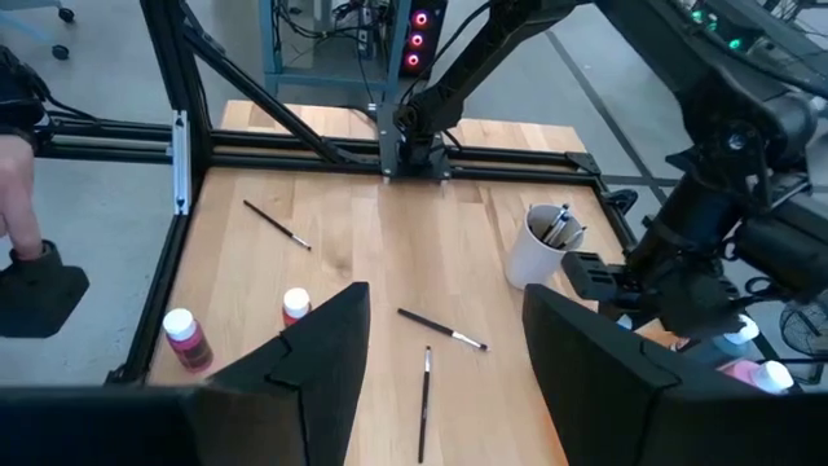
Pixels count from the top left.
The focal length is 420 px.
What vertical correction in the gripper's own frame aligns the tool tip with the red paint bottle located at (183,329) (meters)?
It's 0.187 m down in the gripper's frame.
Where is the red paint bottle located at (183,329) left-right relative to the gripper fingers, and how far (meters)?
0.242 m to the left, roughly.
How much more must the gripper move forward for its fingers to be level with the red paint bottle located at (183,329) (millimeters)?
263 mm more.
